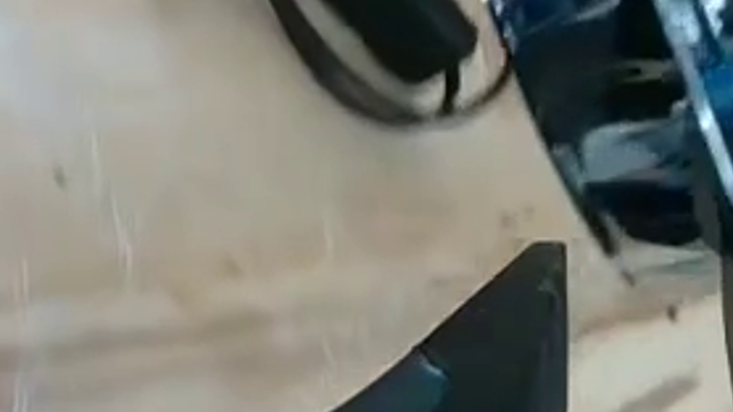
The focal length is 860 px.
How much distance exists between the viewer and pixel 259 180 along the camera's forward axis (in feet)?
0.686

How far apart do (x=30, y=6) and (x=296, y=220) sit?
73 millimetres

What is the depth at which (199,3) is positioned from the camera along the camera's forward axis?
21.0cm

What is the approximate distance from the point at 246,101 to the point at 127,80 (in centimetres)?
3.0

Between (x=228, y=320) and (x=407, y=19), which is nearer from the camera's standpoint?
(x=228, y=320)

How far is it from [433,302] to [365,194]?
0.036 m

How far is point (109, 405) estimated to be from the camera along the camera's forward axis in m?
0.171

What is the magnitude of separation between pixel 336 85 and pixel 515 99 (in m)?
0.090

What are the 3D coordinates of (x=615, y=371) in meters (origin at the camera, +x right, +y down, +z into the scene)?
(0.089, 0.059, 0.301)

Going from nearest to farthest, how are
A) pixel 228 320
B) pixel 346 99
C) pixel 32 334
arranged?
pixel 32 334
pixel 228 320
pixel 346 99

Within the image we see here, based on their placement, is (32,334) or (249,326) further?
(249,326)

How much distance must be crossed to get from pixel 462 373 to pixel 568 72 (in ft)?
0.160

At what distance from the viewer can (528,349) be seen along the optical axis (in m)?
0.074

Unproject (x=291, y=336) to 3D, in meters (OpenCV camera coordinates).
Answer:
(-0.016, 0.029, 0.204)

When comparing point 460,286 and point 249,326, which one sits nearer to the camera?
point 249,326

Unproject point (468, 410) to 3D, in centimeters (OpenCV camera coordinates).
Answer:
(0.8, 1.5, 6.5)

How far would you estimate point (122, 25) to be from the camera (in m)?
0.193

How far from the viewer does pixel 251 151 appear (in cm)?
21.0

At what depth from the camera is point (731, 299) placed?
0.091 meters

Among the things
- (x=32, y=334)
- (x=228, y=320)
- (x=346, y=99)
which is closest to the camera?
(x=32, y=334)

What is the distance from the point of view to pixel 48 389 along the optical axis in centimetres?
16.4

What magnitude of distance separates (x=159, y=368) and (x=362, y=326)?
0.185 feet

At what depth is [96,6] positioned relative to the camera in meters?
0.190
